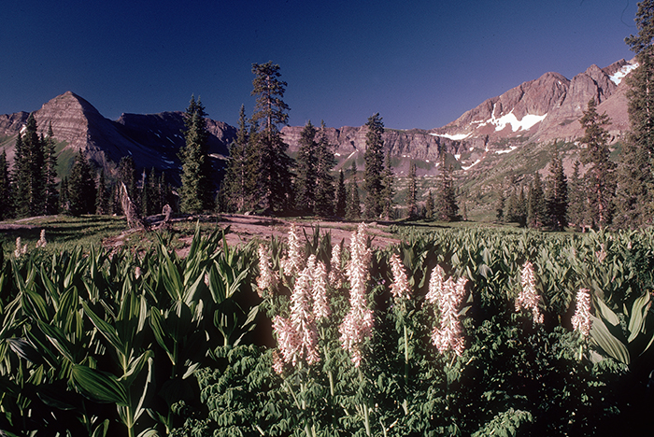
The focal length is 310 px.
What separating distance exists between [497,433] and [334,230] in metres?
13.6

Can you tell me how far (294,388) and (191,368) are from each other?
26.2 inches

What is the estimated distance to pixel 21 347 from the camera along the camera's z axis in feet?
5.42

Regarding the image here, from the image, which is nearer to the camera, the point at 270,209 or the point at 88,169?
the point at 270,209

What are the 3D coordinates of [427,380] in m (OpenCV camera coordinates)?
(0.73, 1.18, 2.23)

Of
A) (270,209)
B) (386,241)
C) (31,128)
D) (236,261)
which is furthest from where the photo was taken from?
(31,128)

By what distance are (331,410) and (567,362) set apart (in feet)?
6.62

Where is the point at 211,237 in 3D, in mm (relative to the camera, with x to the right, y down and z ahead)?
(-1103, 183, 2934)

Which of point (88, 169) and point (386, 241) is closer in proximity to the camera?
point (386, 241)

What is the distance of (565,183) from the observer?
2687 inches

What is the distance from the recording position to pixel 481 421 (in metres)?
2.08

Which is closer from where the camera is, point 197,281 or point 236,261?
point 197,281

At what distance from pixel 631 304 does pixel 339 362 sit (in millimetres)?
2606

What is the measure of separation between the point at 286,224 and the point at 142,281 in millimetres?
14889

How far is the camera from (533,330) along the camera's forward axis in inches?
112

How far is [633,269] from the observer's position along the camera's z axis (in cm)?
455

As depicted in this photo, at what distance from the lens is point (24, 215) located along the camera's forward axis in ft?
179

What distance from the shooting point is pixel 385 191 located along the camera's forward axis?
51.3 meters

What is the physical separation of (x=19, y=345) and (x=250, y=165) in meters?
31.6

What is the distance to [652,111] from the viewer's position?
27781 mm

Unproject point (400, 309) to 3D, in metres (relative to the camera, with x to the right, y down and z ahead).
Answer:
(0.53, 0.66, 2.24)

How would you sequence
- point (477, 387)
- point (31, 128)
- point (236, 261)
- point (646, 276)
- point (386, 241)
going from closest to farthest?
point (477, 387) → point (236, 261) → point (646, 276) → point (386, 241) → point (31, 128)

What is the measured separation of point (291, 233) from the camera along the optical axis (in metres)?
2.86
